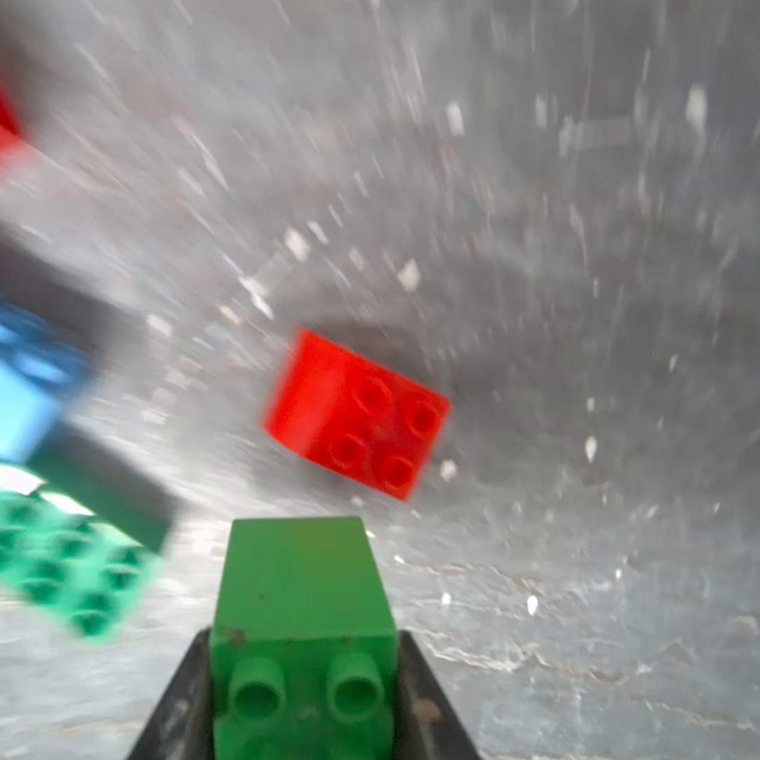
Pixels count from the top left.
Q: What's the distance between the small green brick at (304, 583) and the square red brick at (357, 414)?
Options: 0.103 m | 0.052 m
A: 0.052 m
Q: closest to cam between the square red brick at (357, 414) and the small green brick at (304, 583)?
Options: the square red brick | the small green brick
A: the small green brick
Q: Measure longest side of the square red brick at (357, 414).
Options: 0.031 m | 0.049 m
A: 0.049 m
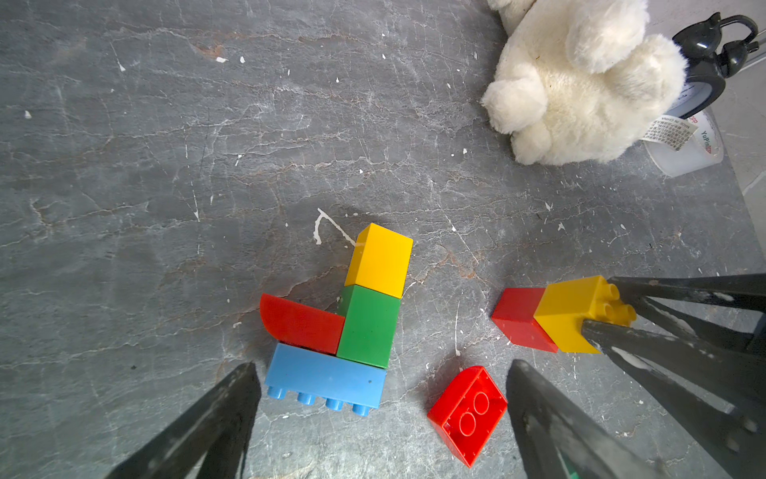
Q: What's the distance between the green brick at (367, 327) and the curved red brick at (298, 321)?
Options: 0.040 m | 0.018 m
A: 0.040 m
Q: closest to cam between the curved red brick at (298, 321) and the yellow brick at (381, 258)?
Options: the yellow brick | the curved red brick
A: the curved red brick
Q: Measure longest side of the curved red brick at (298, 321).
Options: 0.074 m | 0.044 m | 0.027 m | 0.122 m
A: 0.044 m
